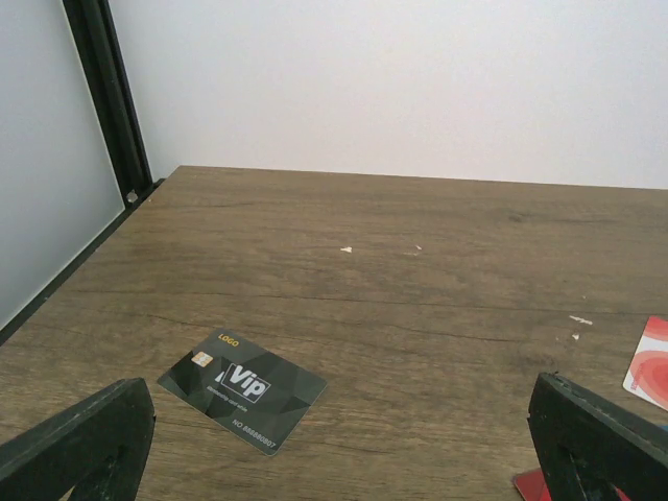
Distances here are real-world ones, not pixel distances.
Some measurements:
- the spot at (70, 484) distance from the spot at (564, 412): 0.091m.
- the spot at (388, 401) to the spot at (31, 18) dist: 0.420m.
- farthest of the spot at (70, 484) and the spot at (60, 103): The spot at (60, 103).
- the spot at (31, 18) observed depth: 0.344m.
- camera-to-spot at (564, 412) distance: 0.080m.
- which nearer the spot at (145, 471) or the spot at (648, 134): The spot at (145, 471).
